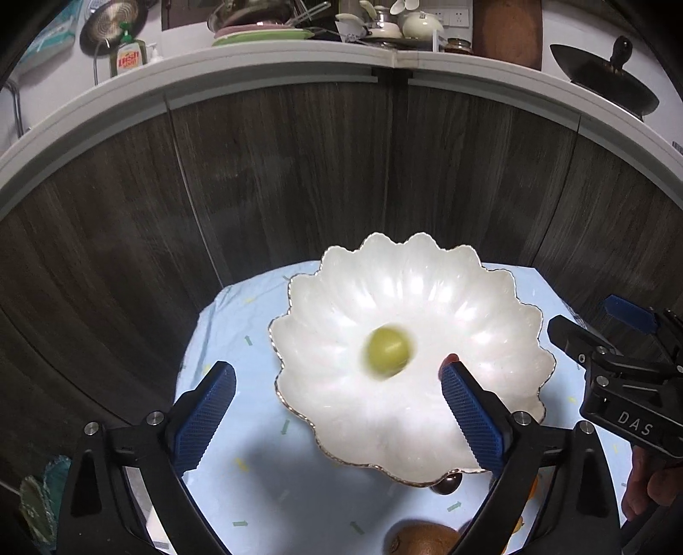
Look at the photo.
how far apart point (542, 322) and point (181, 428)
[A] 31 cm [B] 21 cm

A

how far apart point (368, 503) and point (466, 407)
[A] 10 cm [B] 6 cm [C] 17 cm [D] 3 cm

C

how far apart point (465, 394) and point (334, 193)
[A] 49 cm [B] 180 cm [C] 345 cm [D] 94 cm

A

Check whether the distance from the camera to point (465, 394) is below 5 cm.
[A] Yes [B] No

B

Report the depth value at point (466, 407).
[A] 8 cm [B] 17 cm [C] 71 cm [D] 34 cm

A

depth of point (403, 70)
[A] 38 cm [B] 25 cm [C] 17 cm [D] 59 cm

A

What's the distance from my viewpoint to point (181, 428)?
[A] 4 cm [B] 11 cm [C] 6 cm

C

